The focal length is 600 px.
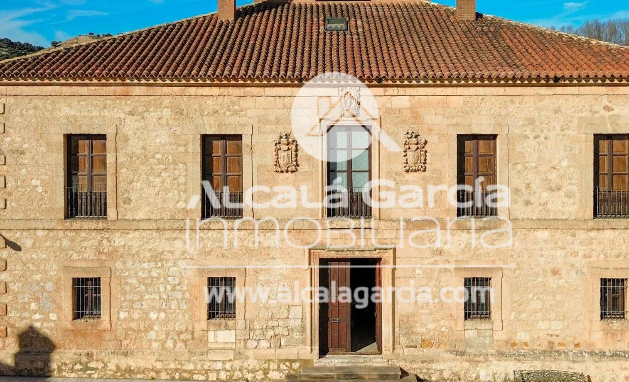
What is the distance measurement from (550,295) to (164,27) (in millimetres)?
11892

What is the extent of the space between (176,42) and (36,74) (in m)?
3.41

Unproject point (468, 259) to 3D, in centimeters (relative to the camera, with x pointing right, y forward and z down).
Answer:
(343, 1323, 154)

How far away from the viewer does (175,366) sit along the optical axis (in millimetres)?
13604

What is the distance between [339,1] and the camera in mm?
18912

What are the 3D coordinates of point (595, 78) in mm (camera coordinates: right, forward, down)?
(6069, 12684, -2442)

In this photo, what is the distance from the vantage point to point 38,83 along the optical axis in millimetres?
13650

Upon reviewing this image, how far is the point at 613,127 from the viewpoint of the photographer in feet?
42.3

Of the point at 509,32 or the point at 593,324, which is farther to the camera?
the point at 509,32

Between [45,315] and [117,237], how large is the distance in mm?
2416

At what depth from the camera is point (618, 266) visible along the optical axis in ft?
42.4

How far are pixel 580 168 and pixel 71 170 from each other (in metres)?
11.4

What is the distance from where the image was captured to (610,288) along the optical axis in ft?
42.9

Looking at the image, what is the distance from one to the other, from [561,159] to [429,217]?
3.20 m

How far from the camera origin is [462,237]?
521 inches

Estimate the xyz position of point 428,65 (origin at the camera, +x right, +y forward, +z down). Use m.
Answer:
(2.59, 13.61, -2.86)

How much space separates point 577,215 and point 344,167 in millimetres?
5296

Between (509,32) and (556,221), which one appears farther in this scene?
(509,32)

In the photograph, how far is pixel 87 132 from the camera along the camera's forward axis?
13678 millimetres

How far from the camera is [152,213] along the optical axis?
44.7 feet
